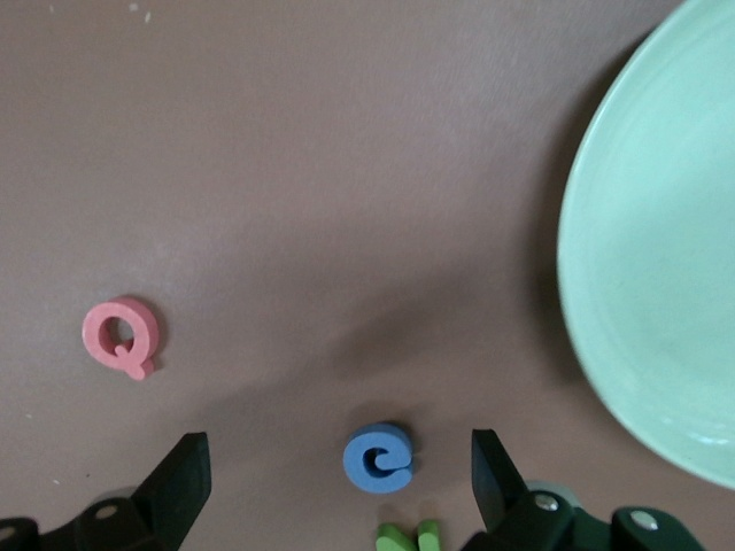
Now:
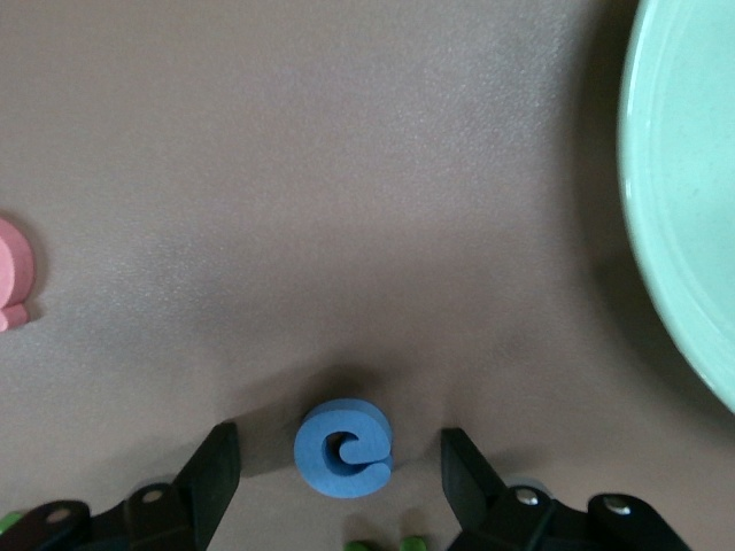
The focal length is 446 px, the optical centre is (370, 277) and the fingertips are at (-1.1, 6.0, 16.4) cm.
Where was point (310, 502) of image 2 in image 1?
[354, 495]
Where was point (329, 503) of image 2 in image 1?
[367, 496]
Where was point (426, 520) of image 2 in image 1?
[437, 508]
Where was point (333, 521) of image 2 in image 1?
[371, 509]
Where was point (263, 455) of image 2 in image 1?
[320, 463]
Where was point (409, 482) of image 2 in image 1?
[425, 481]
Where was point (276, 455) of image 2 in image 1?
[330, 463]
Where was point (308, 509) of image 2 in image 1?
[352, 500]
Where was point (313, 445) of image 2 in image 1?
[357, 456]
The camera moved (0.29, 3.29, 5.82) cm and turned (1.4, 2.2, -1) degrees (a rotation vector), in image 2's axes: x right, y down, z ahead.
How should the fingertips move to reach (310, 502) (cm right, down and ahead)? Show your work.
Same point in image 1: (354, 495)
Lens distortion: small
Corrected for the turn = (354, 495) rotated by (-1.4, -2.2, 1) degrees = (333, 509)
Shift in x = 333 - 310 = 23 px
Pixels from centre = 333 - 370 = -37 px
Depth = (focal length × move right - pixels from centre × move ahead) / shift = (446 × 0.29 - (-37) × 5.82) / 23 = (129.34 - (-215.34)) / 23 = 344.68 / 23 = 15.0 cm
Right of the camera = (x - centre x) × depth / focal length = (310 - 370) × 15.0 / 446 = -2.0 cm
Down from the camera = (y - centre y) × depth / focal length = (502 - 277) × 15.0 / 446 = 7.6 cm
From the fingertips = (right, down, depth) - fingertips = (-2.0, 7.6, 15.0) - (-1.1, 6.0, 16.4) = (-0.9, 1.6, -1.4) cm
Is that point where the fingertips would close? maybe
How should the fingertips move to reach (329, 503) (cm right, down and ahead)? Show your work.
Same point in image 1: (367, 496)
Lens distortion: small
Corrected for the turn = (367, 496) rotated by (-1.4, -2.2, 1) degrees = (346, 510)
Shift in x = 346 - 329 = 17 px
Pixels from centre = 346 - 370 = -24 px
Depth = (focal length × move right - pixels from centre × move ahead) / shift = (446 × 0.29 - (-24) × 5.82) / 17 = (129.34 - (-139.68)) / 17 = 269.02 / 17 = 15.8 cm
Right of the camera = (x - centre x) × depth / focal length = (329 - 370) × 15.8 / 446 = -1.5 cm
Down from the camera = (y - centre y) × depth / focal length = (503 - 277) × 15.8 / 446 = 8.0 cm
From the fingertips = (right, down, depth) - fingertips = (-1.5, 8.0, 15.8) - (-1.1, 6.0, 16.4) = (-0.4, 2.0, -0.6) cm
Is that point where the fingertips would close? no
